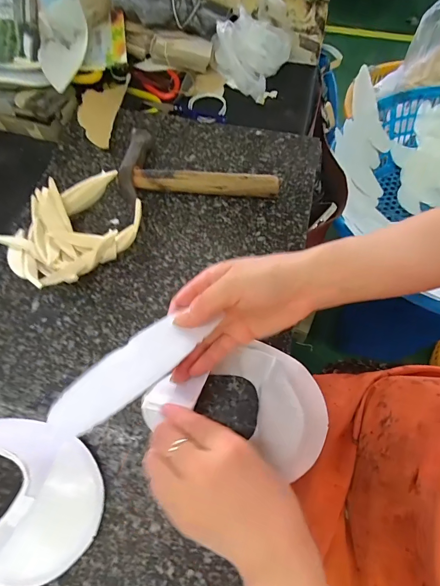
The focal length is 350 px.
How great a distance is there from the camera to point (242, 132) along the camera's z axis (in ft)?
1.616

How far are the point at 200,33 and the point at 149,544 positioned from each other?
643 millimetres

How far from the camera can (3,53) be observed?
497 millimetres

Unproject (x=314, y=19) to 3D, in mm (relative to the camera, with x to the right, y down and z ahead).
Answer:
(137, -381, 512)

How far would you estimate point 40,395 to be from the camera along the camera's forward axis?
35.6cm

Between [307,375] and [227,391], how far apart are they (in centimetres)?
8.2

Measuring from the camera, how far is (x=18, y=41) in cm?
50.2

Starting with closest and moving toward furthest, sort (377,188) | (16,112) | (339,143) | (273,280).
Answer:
(273,280) < (16,112) < (339,143) < (377,188)

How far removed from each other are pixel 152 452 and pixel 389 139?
796mm

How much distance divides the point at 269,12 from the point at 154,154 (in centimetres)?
27.1

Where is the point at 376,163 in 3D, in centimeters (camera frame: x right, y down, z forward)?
(35.4, -28.4, 77.4)

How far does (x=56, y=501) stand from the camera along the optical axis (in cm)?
29.3

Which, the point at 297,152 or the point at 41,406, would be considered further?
the point at 297,152

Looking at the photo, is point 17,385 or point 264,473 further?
point 17,385

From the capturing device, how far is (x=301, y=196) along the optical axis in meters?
0.440

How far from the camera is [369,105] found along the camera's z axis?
0.700m

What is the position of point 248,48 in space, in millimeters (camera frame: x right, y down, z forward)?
(44, -342, 518)

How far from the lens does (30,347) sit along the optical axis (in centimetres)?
37.9

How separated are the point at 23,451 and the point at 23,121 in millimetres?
430

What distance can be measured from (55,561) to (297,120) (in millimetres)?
582

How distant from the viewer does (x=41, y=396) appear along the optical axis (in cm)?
35.5

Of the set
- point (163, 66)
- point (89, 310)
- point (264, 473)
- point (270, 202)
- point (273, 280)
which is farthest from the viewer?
point (163, 66)
